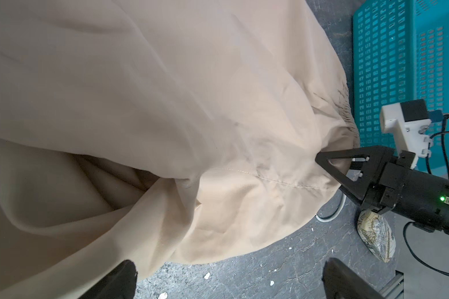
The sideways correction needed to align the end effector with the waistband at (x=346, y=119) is 0.201 metres right.
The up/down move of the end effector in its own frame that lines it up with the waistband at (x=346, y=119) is 0.005 metres up.
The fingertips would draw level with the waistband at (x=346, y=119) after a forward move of 0.261 metres.
